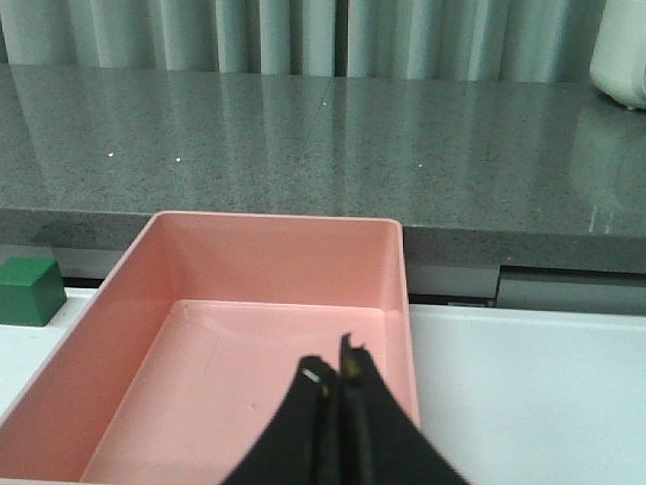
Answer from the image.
point (x=342, y=84) z distance from camera	102 cm.
camera range to point (x=458, y=25)	110 cm.
closest to lens, point (x=285, y=434) or point (x=190, y=416)	Point (x=285, y=434).
Euclidean distance point (x=458, y=25) to point (x=190, y=416)	91 cm.
